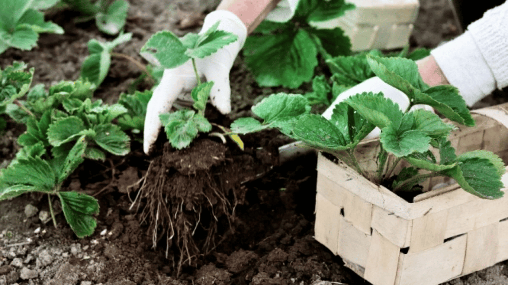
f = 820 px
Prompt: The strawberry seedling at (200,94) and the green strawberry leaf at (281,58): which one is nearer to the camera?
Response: The nearer one is the strawberry seedling.

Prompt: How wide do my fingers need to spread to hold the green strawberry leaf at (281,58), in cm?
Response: My estimate is 10.4 centimetres.

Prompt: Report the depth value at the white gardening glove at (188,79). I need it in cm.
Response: About 103.9 centimetres from the camera.

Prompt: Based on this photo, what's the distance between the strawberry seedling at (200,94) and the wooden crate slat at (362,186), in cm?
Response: Around 21.9 centimetres, point to point.

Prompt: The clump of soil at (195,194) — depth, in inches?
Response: 38.5 inches, roughly.

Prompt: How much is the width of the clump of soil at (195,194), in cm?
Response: I'd estimate 12.6 centimetres.

